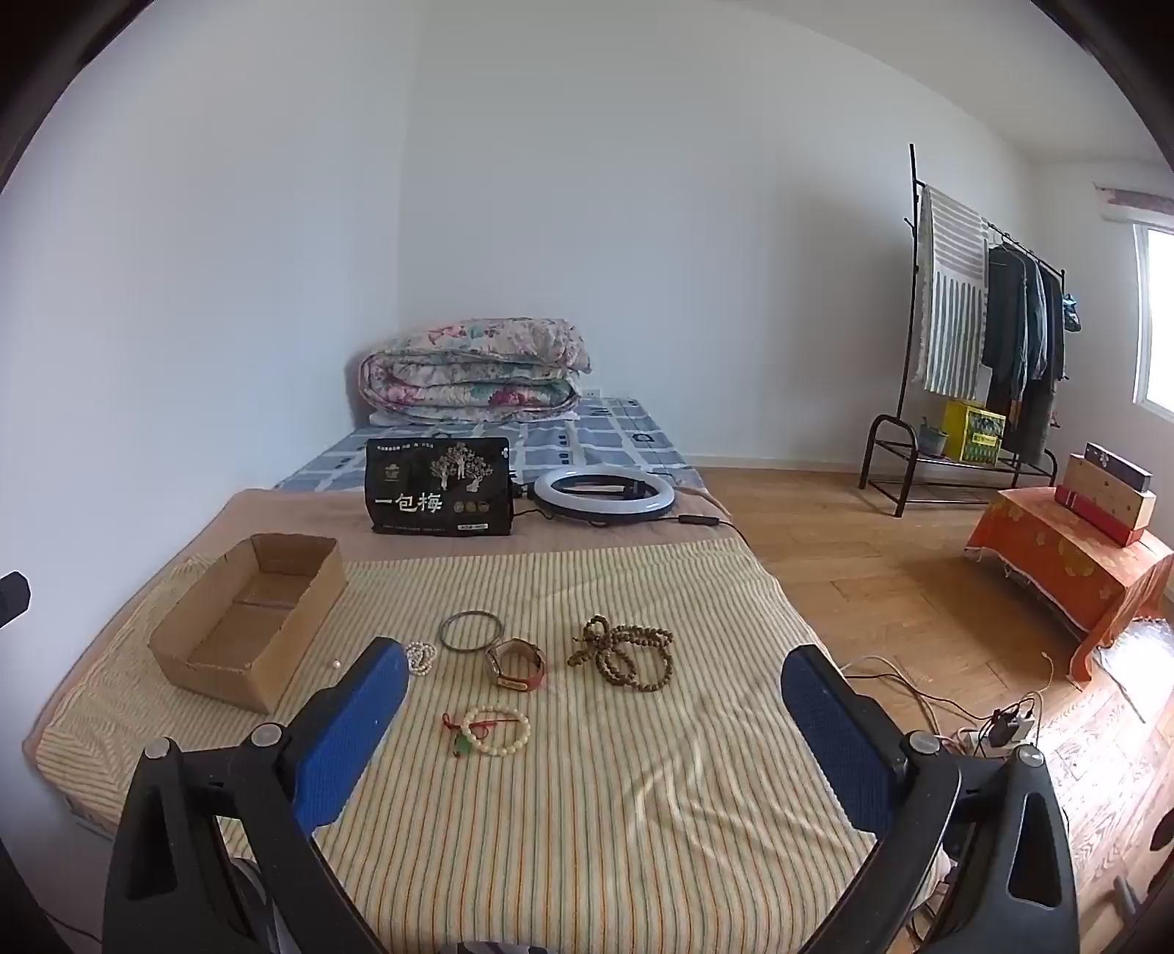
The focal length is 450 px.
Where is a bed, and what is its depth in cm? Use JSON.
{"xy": [309, 514], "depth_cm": 71.8}
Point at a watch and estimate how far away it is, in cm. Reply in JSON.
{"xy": [516, 665], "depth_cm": 43.6}
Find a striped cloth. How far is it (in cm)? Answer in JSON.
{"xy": [588, 808], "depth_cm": 28.9}
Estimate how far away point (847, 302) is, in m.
1.713
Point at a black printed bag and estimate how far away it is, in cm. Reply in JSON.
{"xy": [439, 489], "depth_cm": 66.7}
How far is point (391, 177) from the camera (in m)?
1.300
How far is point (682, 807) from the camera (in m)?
0.290
